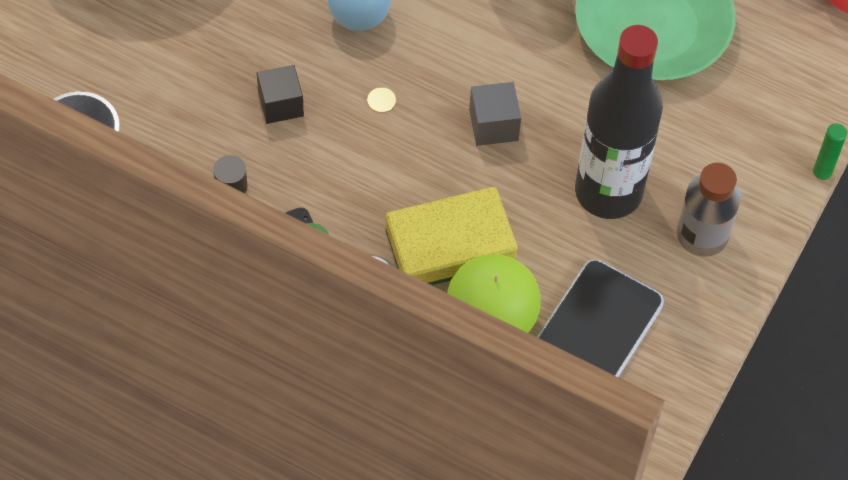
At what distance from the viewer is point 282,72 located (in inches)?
75.51

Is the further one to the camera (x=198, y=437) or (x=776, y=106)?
(x=776, y=106)

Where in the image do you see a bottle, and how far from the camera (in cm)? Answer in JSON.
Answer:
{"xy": [709, 210], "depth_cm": 181.8}

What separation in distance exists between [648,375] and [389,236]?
0.816 feet

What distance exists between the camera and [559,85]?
196.0 cm

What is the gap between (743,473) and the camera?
2686 mm

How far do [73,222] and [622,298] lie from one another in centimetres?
64.0

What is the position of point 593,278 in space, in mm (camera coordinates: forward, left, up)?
(1857, -144, -33)

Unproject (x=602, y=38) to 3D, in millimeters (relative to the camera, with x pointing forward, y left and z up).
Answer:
(1972, -161, 181)

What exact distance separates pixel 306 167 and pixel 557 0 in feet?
0.945

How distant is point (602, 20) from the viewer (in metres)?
1.986

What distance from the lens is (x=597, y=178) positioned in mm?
1844

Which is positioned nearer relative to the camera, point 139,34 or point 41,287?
point 41,287

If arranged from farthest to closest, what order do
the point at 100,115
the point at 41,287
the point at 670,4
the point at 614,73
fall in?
1. the point at 670,4
2. the point at 100,115
3. the point at 614,73
4. the point at 41,287

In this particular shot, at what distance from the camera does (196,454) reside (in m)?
1.574

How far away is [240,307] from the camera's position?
1.315m

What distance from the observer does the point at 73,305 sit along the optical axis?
4.772ft

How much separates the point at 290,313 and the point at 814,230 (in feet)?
5.496

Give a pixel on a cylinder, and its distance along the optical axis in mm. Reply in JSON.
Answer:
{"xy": [830, 151], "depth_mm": 1877}
